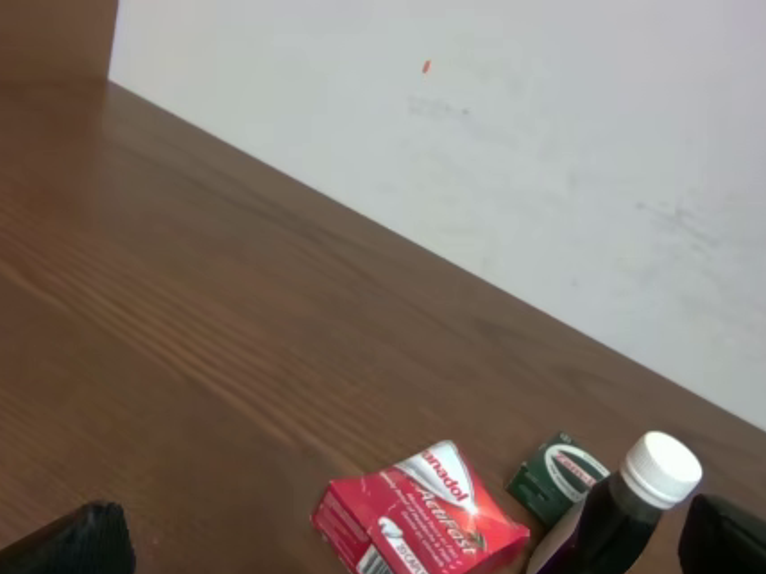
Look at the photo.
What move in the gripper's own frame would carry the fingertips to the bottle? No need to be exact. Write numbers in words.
Right by four inches / down by six inches / forward by five inches.
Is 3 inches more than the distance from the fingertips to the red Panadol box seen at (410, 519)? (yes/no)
No.
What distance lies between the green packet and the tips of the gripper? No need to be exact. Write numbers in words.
Twelve inches.
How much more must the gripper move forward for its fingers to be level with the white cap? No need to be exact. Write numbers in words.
Five inches.
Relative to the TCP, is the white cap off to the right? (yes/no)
Yes.
